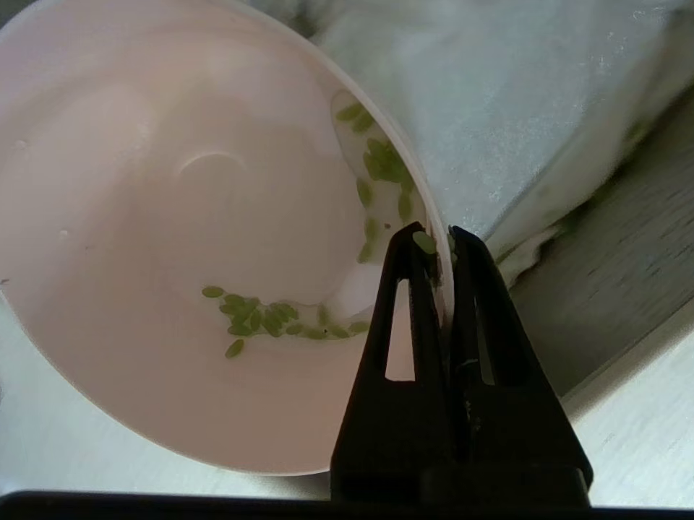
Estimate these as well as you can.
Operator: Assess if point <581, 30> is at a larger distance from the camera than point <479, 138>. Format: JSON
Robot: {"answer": false}
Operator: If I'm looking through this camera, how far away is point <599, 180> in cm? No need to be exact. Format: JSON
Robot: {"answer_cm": 35}
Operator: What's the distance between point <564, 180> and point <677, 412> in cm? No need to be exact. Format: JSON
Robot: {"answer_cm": 21}
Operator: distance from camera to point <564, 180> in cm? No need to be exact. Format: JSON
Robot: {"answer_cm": 36}
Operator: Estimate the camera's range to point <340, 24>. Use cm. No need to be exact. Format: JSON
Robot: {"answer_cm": 36}
